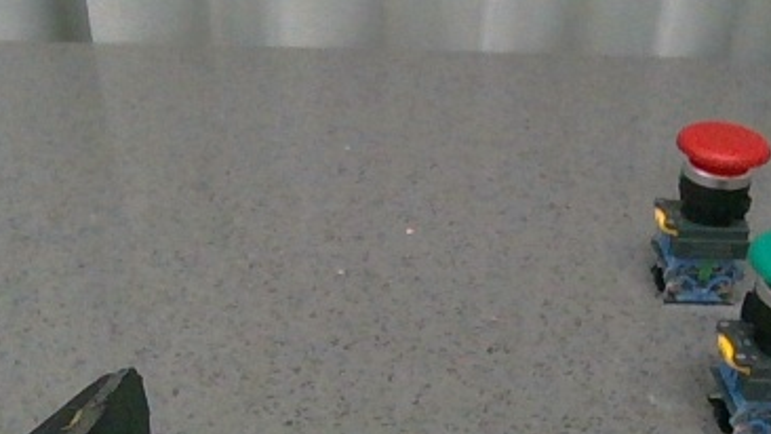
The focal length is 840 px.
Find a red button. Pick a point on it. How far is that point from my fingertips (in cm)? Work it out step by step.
Where the fingertips would meet: at (476, 365), depth ≈ 10.2 cm
Red button: at (721, 148), depth ≈ 34.7 cm
Ahead = object depth − fingertip depth = 34.7 − 10.2 = 24.5 cm
Right of the fingertips ≈ 12.6 cm
Down from the fingertips ≈ -4.5 cm
Total distance = √(ahead² + right² + down²) = √(24.5² + 12.6² + (-4.5)²) = 27.9 cm
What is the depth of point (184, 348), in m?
0.349
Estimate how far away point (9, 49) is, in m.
0.681
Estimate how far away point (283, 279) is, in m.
0.394
